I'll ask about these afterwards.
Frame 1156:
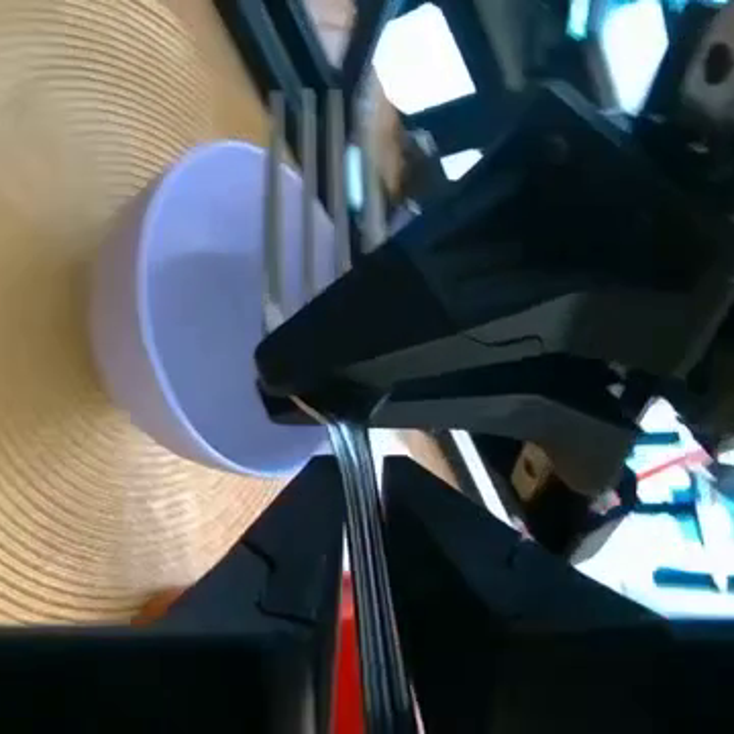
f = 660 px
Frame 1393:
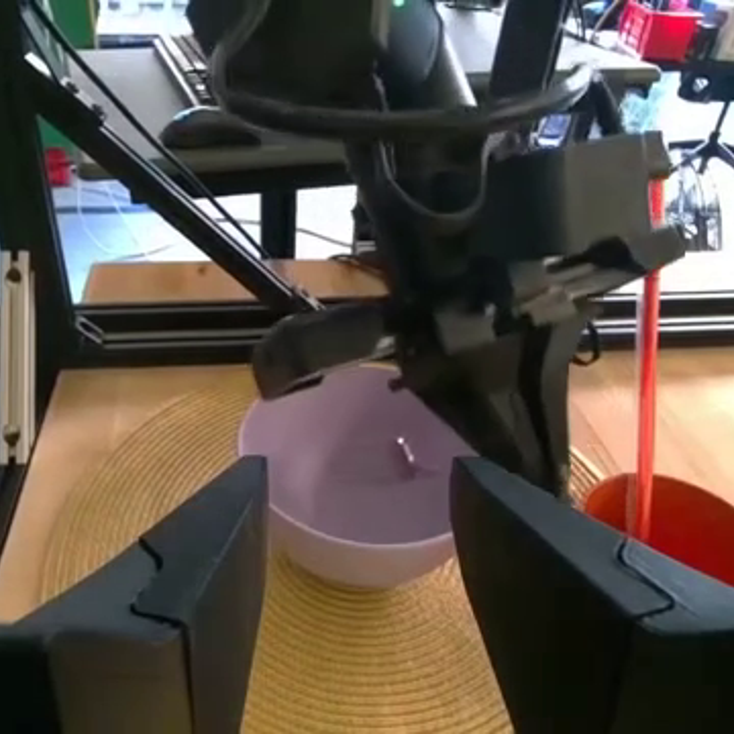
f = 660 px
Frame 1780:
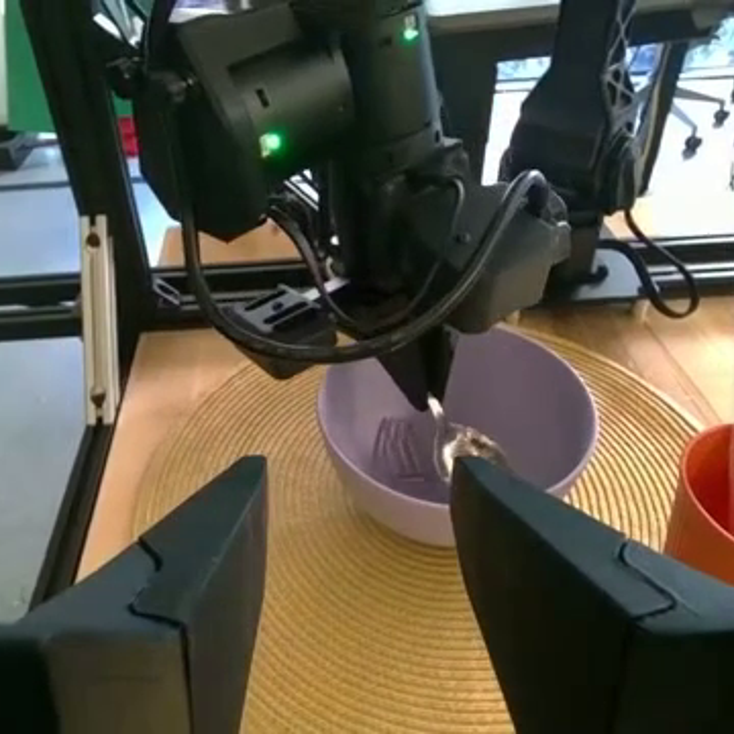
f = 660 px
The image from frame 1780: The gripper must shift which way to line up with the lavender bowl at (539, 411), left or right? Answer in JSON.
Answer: {"result": "right"}
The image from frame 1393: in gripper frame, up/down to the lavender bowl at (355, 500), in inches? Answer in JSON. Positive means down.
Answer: {"down_in": 6.8}
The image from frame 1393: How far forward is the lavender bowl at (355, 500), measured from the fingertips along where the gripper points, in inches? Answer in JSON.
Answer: {"result_in": 10.7}
